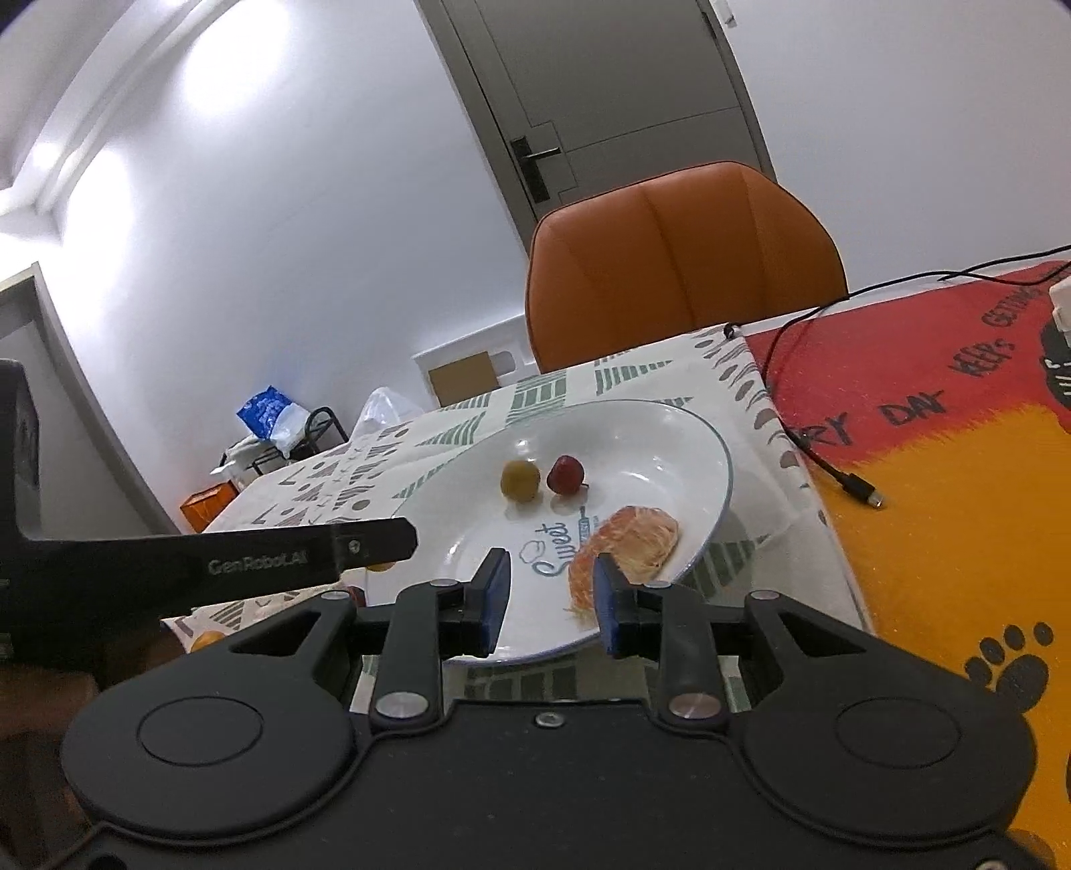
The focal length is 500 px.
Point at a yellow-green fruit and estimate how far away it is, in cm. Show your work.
Pixel: (519, 484)
Edge pixels: (516, 501), (524, 460)
Span in the image = √((524 − 516)² + (501 − 460)²) = 42 px
Physical span ≈ 2.7 cm
Distance = focal length × physical span ÷ span in the image = 500 × 2.7 ÷ 42 = 32.1 cm
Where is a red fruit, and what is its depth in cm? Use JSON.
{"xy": [567, 475], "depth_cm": 30.5}
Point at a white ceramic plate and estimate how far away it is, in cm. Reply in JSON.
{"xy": [652, 454], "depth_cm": 29.5}
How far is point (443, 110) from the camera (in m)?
1.379
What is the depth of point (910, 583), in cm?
16.9
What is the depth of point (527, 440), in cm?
34.5
